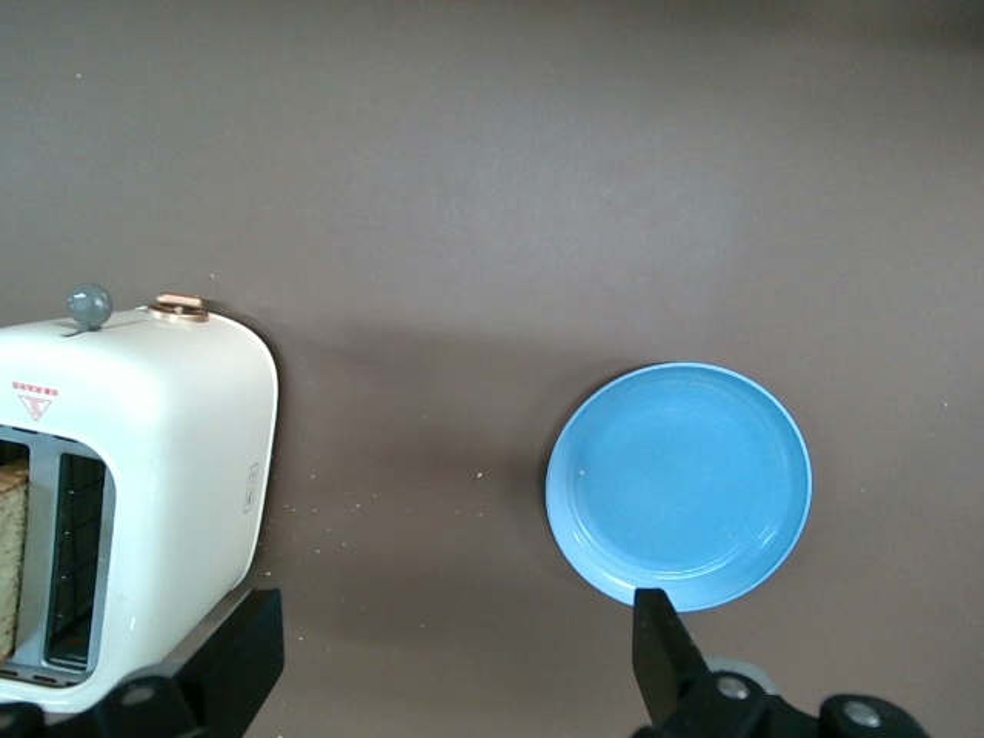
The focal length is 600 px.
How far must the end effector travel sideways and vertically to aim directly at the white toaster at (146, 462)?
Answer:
In the plane perpendicular to the gripper's axis, the tool must move to align with the white toaster at (146, 462) by 17.5 centimetres to the left and 0.3 centimetres up.
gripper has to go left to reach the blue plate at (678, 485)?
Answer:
No
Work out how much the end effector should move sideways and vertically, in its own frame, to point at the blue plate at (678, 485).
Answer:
The alignment correction needed for the blue plate at (678, 485) in the gripper's own frame is 15.3 centimetres to the right and 5.1 centimetres down.
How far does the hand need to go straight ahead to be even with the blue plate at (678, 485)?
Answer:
The approach-axis offset between the TCP and the blue plate at (678, 485) is 30.1 centimetres.
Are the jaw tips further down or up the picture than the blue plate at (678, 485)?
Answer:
In the picture, the jaw tips appear further down.
